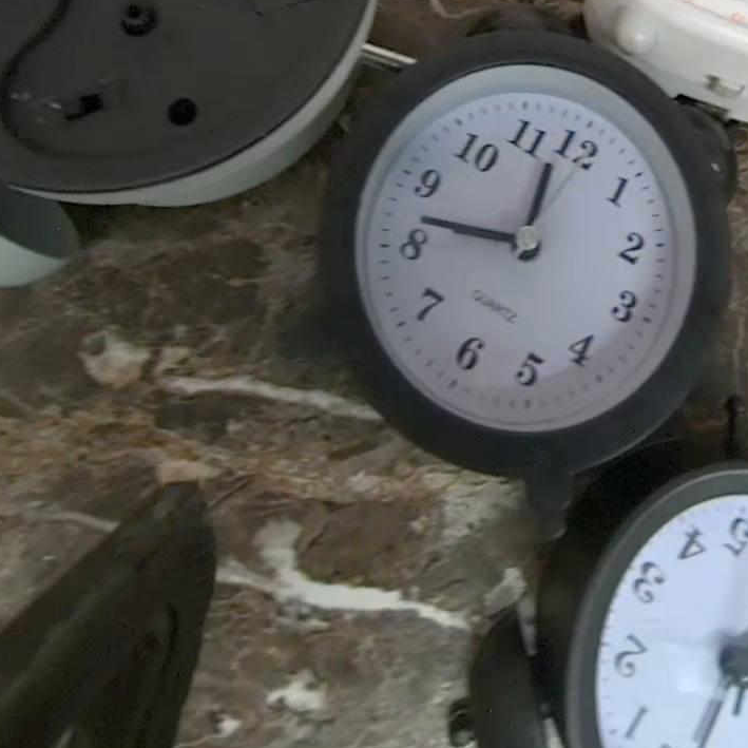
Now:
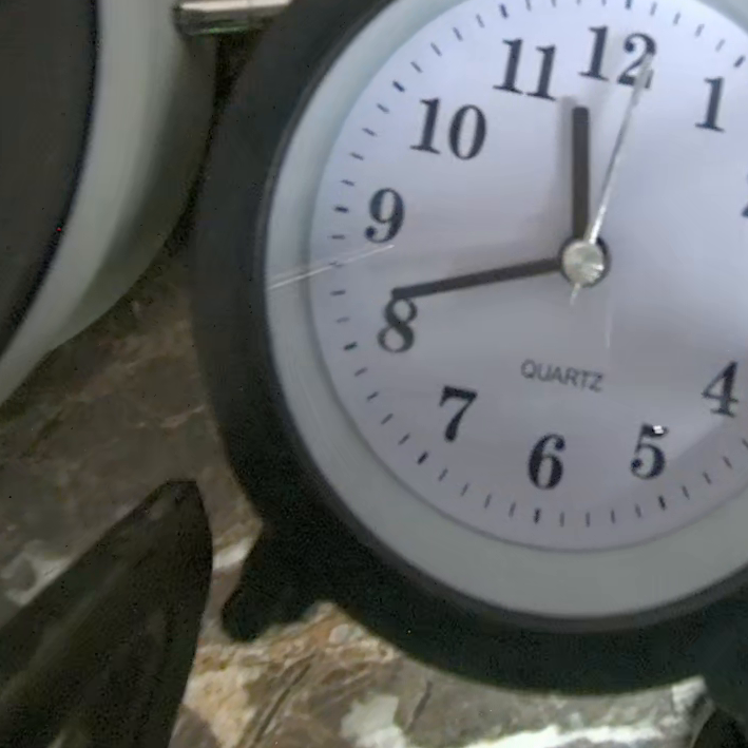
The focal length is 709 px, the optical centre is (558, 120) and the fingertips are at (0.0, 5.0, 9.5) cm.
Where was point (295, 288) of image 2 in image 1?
[375, 198]
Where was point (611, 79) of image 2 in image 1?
[569, 158]
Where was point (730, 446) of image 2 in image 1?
[576, 385]
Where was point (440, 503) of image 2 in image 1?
[401, 355]
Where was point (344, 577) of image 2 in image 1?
[353, 348]
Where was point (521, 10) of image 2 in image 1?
[534, 108]
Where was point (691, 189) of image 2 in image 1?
[594, 230]
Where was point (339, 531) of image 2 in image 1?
[361, 321]
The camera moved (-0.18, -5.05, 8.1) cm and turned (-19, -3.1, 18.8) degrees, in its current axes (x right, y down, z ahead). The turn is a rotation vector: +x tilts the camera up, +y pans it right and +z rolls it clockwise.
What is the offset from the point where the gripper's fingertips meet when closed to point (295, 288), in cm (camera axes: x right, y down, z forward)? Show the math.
Match in image 1: (375, 198)
Lens distortion: small
Without the rotation = (375, 198) rotated by (19, 3.1, -18.8) degrees = (410, 14)
Parallax in y = 14 - 288 = -274 px
Pixels from centre = 14 - 120 = -106 px
Depth = (focal length * move down - pixels from centre * move ahead) / parallax = (709 * (-5.05) - (-106) * 8.1) / (-274) = (-3580.45 - (-858.6)) / (-274) = -2721.85 / (-274) = 9.9 cm
Right of the camera: about -3.7 cm
Down from the camera: about 2.2 cm
Offset = (right, down, depth) - fingertips = (-3.7, 2.2, 9.9) - (0.0, 5.0, 9.5) = (-3.7, -2.8, 0.4) cm
If I closed now, would that point be between the fingertips? no
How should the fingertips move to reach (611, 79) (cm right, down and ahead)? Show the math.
Match in image 1: (569, 158)
Lens distortion: small
Without the rotation = (569, 158) rotated by (19, 3.1, -18.8) degrees = (581, -91)
Parallax in y = -91 - 79 = -170 px
Pixels from centre = -91 - 120 = -211 px
Depth = (focal length * move down - pixels from centre * move ahead) / parallax = (709 * (-5.05) - (-211) * 8.1) / (-170) = (-3580.45 - (-1709.1)) / (-170) = -1871.35 / (-170) = 11.0 cm
Right of the camera = (x - centre x) * depth / focal length = (611 - 558) * 11.0 / 709 = 0.8 cm
Down from the camera = (y - centre y) * depth / focal length = (79 - 120) * 11.0 / 709 = -0.6 cm
Offset = (right, down, depth) - fingertips = (0.8, -0.6, 11.0) - (0.0, 5.0, 9.5) = (0.8, -5.6, 1.5) cm
If I closed now, would that point be between the fingertips? no
